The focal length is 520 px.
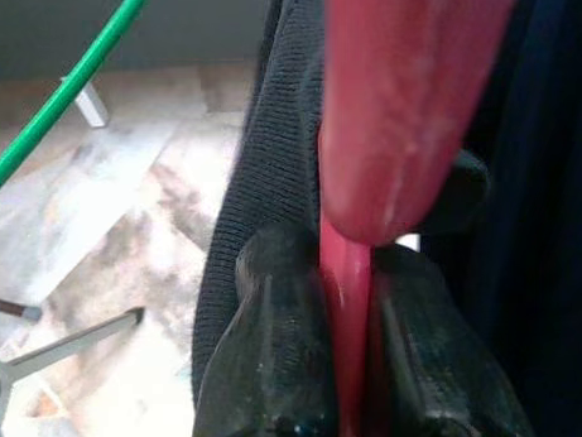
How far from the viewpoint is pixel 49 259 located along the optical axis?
0.994m

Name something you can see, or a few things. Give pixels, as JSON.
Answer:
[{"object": "red hanger", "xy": [410, 62]}]

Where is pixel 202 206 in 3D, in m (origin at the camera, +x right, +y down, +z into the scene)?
(-0.176, -0.025, 1.017)

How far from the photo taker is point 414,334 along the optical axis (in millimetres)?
66

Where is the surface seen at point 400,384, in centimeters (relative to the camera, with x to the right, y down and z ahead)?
(1.3, 2.0, 6.2)

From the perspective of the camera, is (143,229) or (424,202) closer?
(424,202)

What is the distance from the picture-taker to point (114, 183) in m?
1.089

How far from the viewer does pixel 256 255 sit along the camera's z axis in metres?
0.081

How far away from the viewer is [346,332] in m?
0.075

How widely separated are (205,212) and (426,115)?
3.155 ft

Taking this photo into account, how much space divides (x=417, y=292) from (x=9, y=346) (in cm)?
99.6

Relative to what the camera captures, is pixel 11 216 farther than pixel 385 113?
Yes

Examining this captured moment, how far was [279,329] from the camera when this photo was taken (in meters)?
0.065

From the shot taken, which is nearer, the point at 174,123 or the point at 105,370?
the point at 105,370

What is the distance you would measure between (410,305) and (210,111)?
1.153 m

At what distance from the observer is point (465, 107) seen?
6.6cm

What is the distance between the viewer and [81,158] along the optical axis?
45.18 inches
